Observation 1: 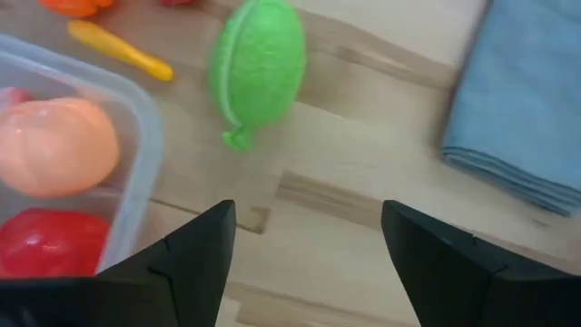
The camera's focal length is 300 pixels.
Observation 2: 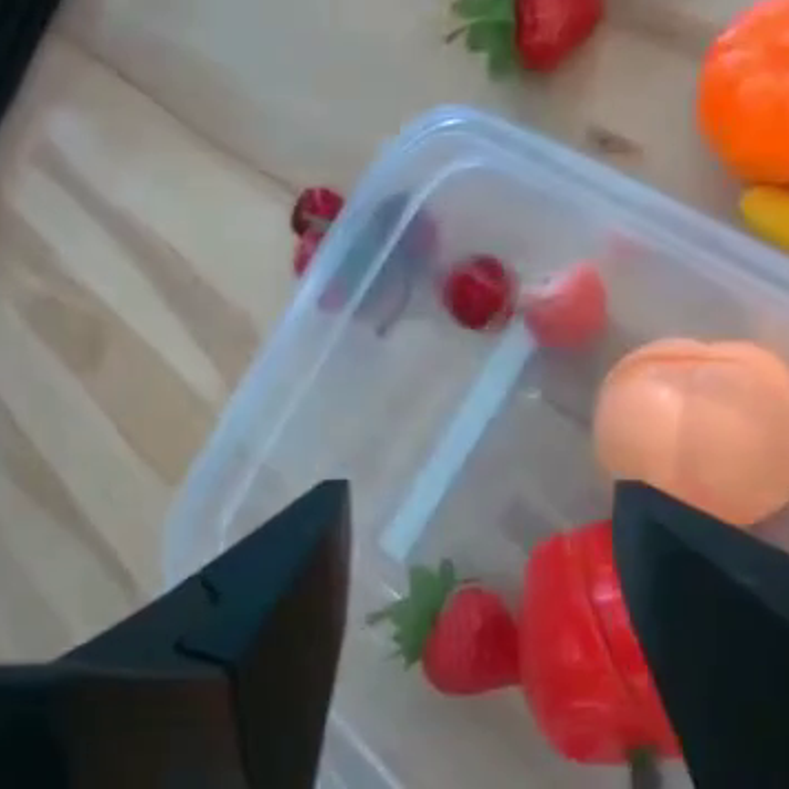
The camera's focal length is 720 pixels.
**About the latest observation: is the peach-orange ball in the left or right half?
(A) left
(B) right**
(B) right

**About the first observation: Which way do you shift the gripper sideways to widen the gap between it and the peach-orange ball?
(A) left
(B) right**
(B) right

